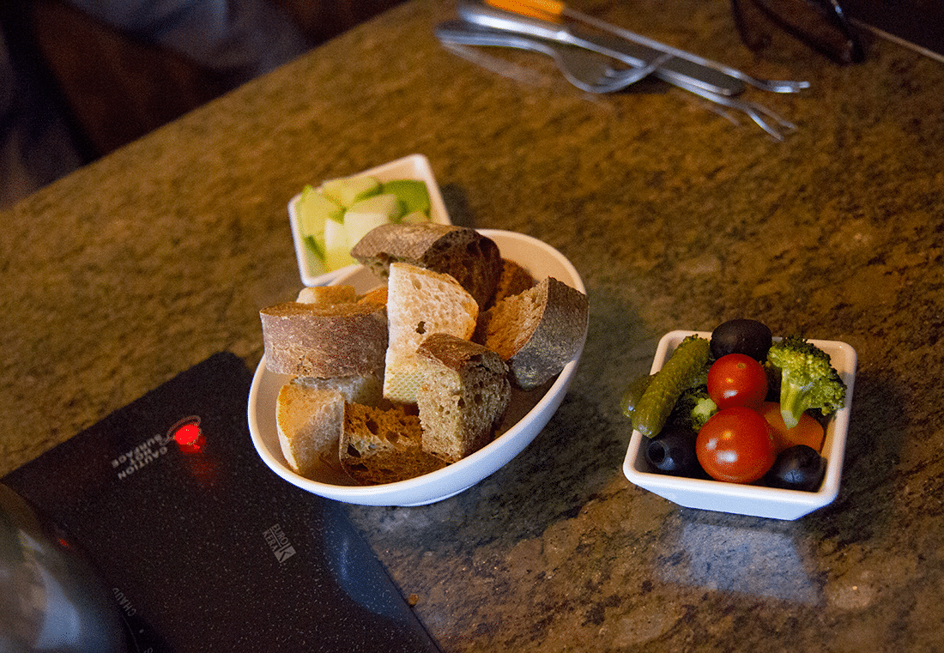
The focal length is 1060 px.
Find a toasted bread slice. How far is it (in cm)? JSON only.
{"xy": [434, 253], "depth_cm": 47.7}
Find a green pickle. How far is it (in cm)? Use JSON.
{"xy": [669, 385], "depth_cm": 42.0}
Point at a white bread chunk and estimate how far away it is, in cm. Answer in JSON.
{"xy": [417, 321], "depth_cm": 44.9}
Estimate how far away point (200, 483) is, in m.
0.503
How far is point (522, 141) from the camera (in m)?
0.654
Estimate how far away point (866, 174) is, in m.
0.547
